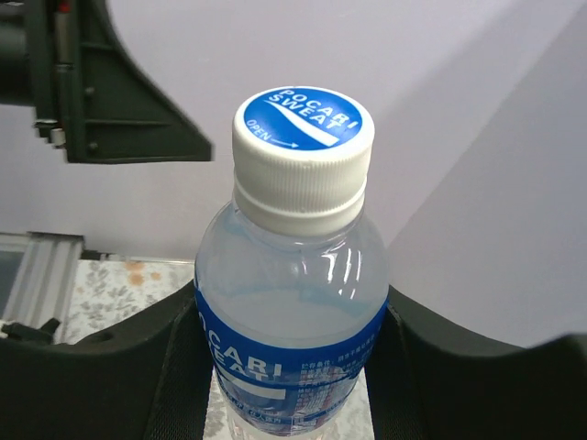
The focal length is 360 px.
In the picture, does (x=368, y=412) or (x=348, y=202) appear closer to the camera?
(x=348, y=202)

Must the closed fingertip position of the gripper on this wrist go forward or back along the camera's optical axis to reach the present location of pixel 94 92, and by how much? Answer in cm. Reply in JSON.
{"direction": "forward", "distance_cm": 4.7}

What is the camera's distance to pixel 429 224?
87.6 cm

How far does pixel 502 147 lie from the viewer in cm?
72.4

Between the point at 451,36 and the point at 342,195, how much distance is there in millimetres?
653

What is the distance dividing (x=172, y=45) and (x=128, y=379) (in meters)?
0.540

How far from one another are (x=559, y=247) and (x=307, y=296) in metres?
0.694

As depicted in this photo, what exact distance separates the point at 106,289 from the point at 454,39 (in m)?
0.760

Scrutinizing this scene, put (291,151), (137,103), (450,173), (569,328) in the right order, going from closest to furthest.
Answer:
(291,151)
(137,103)
(569,328)
(450,173)

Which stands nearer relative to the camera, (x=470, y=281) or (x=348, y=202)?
(x=348, y=202)

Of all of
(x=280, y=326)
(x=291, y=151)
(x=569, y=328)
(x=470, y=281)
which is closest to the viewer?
(x=291, y=151)

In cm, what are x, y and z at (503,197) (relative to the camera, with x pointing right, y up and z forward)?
(41.8, 5.3, 71.4)

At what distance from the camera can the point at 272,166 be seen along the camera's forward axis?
0.219ft

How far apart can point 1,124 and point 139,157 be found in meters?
0.464

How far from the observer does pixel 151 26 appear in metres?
0.478

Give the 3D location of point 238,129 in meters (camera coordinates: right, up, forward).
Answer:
(-0.011, 0.018, 0.070)

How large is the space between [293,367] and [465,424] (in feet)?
0.139

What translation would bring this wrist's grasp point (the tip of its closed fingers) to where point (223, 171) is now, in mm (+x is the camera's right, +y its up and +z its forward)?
(-132, 118, 534)

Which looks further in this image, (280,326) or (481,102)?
(481,102)

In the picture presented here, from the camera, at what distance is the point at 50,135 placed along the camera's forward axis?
7.91 inches

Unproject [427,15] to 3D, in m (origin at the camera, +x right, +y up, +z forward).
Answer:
(0.209, 0.326, 0.557)

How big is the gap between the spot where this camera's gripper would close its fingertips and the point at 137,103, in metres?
0.140

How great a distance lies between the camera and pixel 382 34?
0.562 metres

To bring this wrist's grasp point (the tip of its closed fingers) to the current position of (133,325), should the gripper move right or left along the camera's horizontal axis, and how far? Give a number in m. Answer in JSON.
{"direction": "left", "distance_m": 0.036}

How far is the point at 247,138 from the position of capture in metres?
0.068

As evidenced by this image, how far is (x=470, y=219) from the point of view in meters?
0.775

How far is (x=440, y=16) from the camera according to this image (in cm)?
56.4
